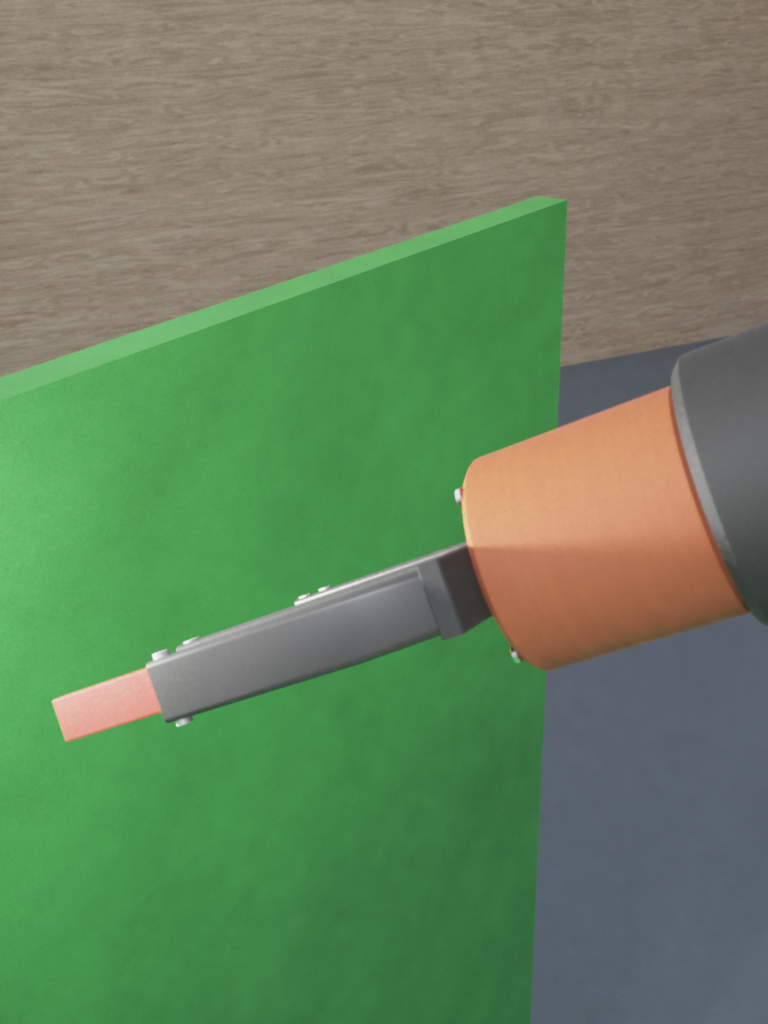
How far does point (x=5, y=333) lie from the point of view of this shot?
a: 3.09 meters
b: 5.71 meters
a

how far away is point (x=672, y=471) from the camera in this shot
a: 0.27 meters
b: 0.16 meters
c: 0.09 meters
a

For this image, is the camera closer to point (x=597, y=633) or not, when compared with point (x=487, y=635)?
a: No
b: Yes
b

How far is point (x=543, y=575) to point (x=434, y=386)?
a: 0.19 meters
b: 0.35 meters
b

Find the distance between point (x=218, y=941) and the camera.
a: 0.30 meters
b: 2.27 meters
c: 0.59 meters
d: 1.16 meters
c

Camera-to-point (x=543, y=575) range?
a: 0.28 meters
b: 0.58 meters
a

Estimate how far from the lens point (x=434, y=386) is.
a: 0.37 meters
b: 0.21 meters
c: 0.62 meters
d: 0.13 meters
c

